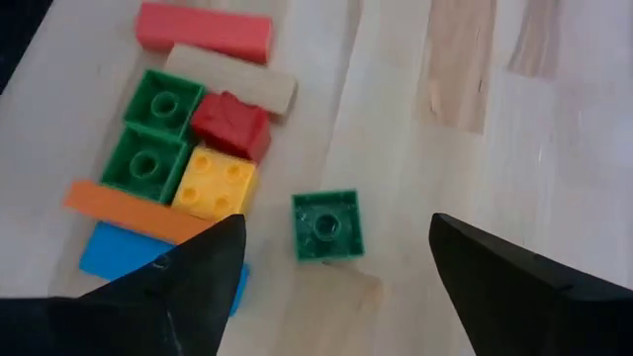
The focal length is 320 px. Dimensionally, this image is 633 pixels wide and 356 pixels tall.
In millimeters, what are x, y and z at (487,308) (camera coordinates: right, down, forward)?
(43, 32, 79)

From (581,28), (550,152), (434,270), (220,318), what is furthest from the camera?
(581,28)

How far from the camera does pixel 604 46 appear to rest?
21.1 cm

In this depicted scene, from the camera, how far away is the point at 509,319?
71mm

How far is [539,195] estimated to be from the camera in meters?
0.183

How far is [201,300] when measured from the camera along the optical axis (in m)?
0.072

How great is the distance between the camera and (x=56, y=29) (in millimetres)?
193

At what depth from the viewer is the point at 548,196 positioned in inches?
7.22

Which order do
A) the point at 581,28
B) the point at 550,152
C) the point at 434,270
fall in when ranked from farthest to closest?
the point at 581,28 → the point at 550,152 → the point at 434,270

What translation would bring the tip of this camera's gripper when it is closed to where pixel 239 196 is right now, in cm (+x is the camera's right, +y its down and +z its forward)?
(-4.6, -0.9, 4.4)

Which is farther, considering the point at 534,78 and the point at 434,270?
the point at 534,78

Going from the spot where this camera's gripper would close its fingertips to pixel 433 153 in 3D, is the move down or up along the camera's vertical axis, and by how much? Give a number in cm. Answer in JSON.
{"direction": "up", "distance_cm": 3.2}

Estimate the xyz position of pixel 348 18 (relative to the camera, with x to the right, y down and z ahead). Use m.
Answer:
(0.022, -0.102, 0.206)

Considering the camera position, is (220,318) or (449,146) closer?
(220,318)

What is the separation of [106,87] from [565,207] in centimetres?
27.4

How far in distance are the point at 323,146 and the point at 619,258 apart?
0.175m

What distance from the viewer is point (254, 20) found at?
18.8cm

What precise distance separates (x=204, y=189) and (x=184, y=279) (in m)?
0.093

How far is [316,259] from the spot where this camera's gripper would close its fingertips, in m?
0.044

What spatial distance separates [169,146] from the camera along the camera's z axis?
0.156 m

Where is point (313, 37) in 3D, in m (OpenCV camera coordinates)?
(-0.001, -0.088, 0.202)

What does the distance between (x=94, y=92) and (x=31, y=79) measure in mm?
37

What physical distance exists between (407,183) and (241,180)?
0.091 metres

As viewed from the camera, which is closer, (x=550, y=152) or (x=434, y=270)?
(x=434, y=270)

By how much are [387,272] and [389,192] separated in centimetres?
4.3

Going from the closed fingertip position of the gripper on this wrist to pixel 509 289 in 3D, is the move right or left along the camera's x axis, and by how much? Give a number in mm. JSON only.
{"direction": "right", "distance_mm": 33}

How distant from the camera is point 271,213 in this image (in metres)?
0.173
